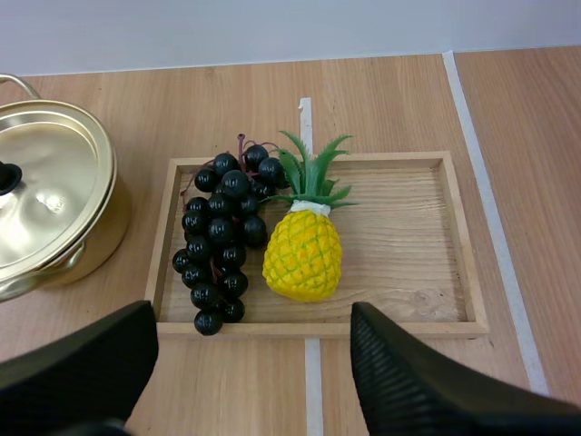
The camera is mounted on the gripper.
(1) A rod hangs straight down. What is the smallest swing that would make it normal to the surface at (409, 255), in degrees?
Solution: 0
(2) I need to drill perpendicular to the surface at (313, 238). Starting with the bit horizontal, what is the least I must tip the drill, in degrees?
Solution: 67
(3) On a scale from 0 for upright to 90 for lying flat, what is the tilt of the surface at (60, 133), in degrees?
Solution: 83
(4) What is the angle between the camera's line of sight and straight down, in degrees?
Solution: 26
